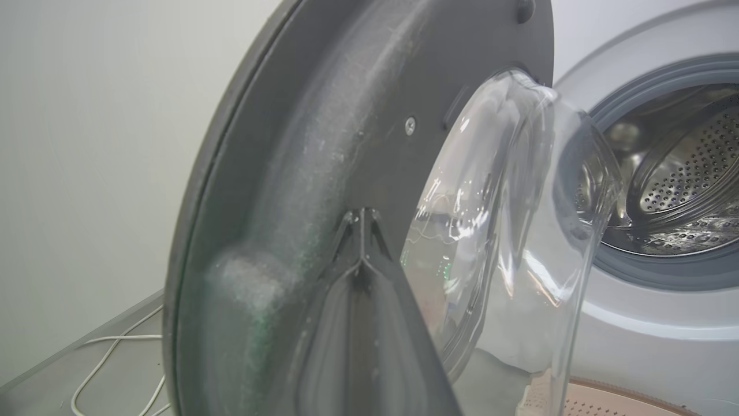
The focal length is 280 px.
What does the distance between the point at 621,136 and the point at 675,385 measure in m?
0.539

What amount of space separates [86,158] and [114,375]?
0.526 metres

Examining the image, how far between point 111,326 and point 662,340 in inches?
49.26

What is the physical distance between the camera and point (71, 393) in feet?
2.050

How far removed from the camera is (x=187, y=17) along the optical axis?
0.667 meters

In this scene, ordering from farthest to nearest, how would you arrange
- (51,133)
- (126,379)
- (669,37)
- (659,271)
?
(126,379), (51,133), (659,271), (669,37)

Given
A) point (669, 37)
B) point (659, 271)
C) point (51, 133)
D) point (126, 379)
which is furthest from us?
point (126, 379)

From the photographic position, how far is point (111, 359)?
70.5 cm

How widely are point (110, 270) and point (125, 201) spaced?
0.611 ft

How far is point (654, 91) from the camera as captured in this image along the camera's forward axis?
0.359 m

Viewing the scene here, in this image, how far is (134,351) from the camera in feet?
2.389

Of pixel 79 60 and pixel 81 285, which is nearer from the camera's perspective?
pixel 79 60

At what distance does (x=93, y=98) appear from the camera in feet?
1.952

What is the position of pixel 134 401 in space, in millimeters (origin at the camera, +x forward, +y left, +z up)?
(609, 519, -451)

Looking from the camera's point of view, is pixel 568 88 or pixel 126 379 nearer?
pixel 568 88

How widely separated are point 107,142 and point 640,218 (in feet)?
4.346

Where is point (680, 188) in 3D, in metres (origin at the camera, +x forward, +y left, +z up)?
(0.644, -0.753, 0.029)

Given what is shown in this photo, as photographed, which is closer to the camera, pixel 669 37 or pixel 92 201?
pixel 669 37

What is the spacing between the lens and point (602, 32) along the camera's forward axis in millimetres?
349

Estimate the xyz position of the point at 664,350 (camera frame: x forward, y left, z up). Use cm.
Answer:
(45.3, -50.8, -25.6)

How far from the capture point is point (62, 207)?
59.9 centimetres

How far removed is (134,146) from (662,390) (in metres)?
1.221

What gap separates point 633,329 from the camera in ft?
1.534
